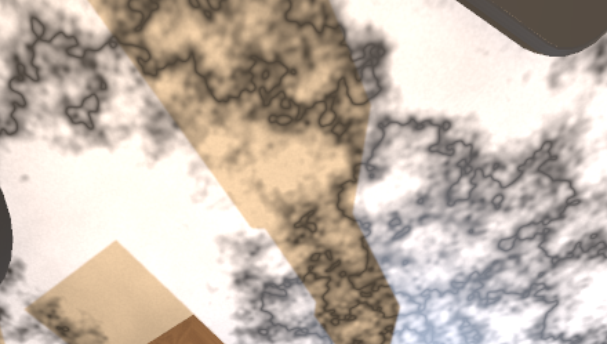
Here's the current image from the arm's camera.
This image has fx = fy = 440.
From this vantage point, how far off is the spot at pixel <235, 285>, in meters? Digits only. 0.123
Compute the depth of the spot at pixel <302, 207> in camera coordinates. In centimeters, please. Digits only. 11.7
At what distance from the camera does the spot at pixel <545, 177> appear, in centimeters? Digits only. 12.4
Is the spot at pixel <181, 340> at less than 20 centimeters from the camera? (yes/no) yes
